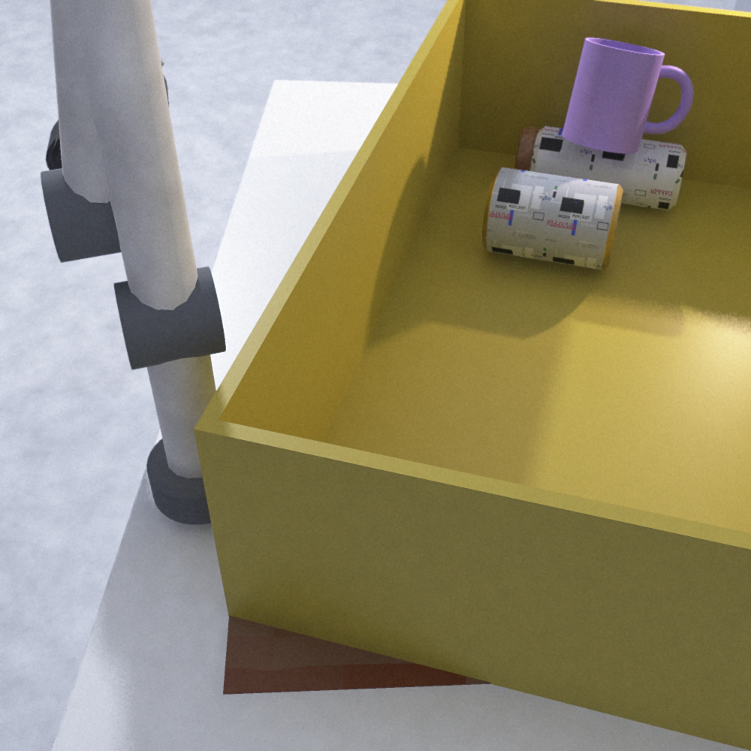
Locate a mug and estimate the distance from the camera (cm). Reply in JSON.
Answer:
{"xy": [619, 96], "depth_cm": 87.1}

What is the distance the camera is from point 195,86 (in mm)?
2477

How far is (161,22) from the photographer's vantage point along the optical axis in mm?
2744

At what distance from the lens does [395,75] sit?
2509 millimetres

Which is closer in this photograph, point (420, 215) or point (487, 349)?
point (487, 349)

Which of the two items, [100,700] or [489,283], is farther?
[489,283]

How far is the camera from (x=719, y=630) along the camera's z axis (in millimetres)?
519

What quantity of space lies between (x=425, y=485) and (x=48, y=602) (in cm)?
103.7

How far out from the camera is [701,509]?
27.78 inches

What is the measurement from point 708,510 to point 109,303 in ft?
4.548

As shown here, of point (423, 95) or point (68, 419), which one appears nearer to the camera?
point (423, 95)

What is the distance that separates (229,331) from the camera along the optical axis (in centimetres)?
85.3

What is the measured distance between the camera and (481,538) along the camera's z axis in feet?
1.723

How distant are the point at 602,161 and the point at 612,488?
35.5 centimetres

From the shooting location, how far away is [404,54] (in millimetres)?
2591

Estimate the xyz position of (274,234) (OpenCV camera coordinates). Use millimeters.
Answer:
(-94, -130, 953)

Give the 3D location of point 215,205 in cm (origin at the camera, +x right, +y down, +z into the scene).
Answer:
(-32.7, -34.7, 210.2)

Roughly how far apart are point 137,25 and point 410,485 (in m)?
0.264
